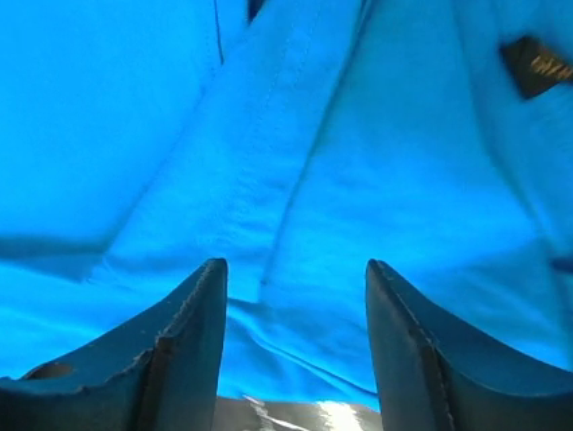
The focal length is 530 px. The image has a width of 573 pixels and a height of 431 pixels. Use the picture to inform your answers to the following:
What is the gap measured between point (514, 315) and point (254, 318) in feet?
0.336

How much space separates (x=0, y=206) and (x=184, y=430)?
0.218 meters

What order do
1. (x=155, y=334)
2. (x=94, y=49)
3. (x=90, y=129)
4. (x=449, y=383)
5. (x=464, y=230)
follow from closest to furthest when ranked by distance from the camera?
1. (x=449, y=383)
2. (x=155, y=334)
3. (x=464, y=230)
4. (x=94, y=49)
5. (x=90, y=129)

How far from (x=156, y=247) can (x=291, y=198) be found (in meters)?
0.072

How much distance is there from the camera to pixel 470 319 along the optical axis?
0.175m

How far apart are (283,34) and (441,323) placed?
4.11 inches

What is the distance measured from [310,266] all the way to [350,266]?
0.016 meters

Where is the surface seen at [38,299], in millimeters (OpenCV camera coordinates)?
(-137, 46, 294)

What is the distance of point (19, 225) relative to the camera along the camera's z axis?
0.889 feet

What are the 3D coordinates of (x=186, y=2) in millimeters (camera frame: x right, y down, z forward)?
(-33, -70, 172)

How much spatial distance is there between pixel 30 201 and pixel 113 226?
0.165 ft

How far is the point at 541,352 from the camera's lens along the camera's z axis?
163 mm

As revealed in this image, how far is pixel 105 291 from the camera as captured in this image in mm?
264

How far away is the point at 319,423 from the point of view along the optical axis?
0.847 ft

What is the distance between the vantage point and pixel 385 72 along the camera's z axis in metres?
0.157

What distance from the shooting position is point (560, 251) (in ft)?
0.528

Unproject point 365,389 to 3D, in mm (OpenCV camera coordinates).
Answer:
(32, 70, 211)

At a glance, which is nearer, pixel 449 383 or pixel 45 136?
pixel 449 383

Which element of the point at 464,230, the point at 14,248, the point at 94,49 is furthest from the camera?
the point at 14,248

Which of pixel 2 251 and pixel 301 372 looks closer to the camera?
pixel 301 372

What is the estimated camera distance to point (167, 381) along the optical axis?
8.5 centimetres

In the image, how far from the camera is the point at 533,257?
164 millimetres

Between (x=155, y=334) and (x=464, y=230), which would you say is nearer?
(x=155, y=334)
